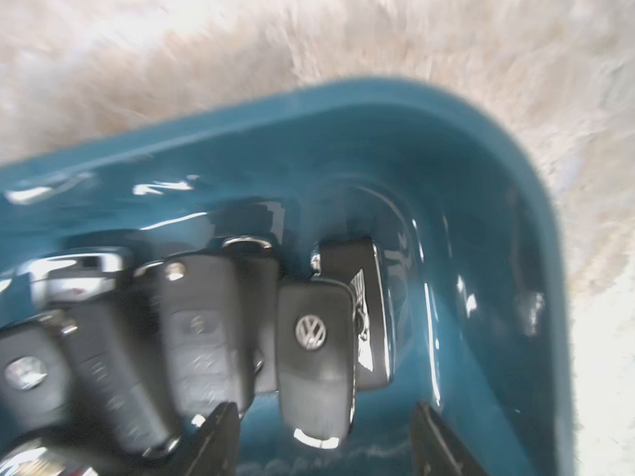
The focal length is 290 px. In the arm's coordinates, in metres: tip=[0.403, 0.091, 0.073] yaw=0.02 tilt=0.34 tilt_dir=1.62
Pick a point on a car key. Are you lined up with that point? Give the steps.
Car key: at (314, 356)
Spot straight below the gripper: (325, 373)
Offset right in the picture ≈ -0.004 m
Offset up in the picture ≈ 0.006 m
Picture right, in the arm's axes = (cos(yaw), sin(yaw)) = (cos(0.02), sin(0.02)) = (1.000, 0.020)
Picture up, in the arm's axes = (-sin(yaw), cos(yaw)) = (-0.020, 1.000)
Move = offset right * picture right + offset up * picture up = -0.004 * (1.000, 0.020) + 0.006 * (-0.020, 1.000) = (-0.004, 0.006) m
Target = tip + move = (0.403, 0.091) + (-0.004, 0.006) = (0.399, 0.097) m
Distance to move = sqrt((-0.004)^2 + 0.006^2) = 0.007 m
Lined up (within 0.02 m)? 0.007 < 0.02, so yes
